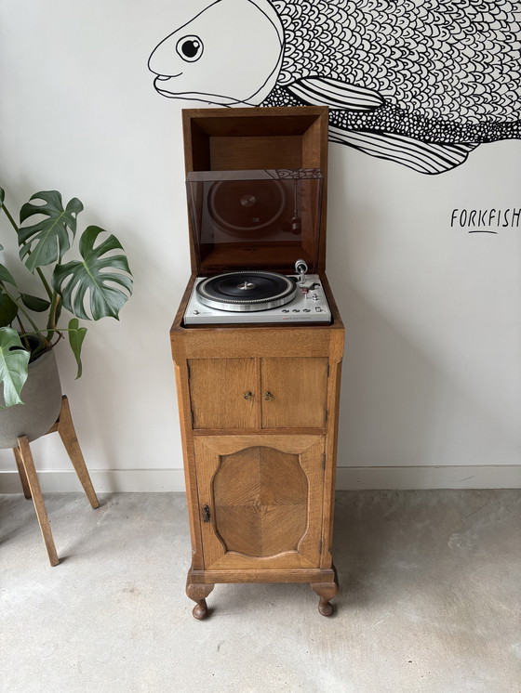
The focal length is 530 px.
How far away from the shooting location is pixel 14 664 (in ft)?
4.52

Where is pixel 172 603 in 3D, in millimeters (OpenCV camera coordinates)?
(-258, 756, 1544)

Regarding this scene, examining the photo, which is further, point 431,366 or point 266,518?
point 431,366

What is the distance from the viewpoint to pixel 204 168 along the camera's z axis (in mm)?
1522

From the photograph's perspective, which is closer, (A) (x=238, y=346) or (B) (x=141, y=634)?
(A) (x=238, y=346)

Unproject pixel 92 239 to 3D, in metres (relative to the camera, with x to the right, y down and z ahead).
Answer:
(-0.47, -0.30, 1.48)

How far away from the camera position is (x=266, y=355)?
3.95 ft

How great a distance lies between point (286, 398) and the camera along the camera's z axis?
4.14 ft

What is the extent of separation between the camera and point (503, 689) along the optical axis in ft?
4.24

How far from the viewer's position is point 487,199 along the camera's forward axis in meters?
1.57

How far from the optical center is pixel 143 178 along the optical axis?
1.57 m

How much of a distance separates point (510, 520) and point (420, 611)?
1.76ft

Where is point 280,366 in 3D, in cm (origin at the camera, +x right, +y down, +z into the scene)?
(5, 5, 122)

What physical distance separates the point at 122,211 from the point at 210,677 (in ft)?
4.33

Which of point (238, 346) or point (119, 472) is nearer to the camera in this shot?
point (238, 346)

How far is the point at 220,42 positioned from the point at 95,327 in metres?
0.94

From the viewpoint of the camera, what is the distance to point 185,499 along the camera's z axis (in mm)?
1955

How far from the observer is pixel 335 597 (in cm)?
155

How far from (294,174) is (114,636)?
1.35 metres

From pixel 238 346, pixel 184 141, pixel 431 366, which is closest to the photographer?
pixel 238 346

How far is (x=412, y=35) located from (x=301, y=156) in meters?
0.42

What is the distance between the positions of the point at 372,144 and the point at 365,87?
15 cm

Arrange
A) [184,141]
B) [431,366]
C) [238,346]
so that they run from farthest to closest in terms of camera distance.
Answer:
1. [431,366]
2. [184,141]
3. [238,346]
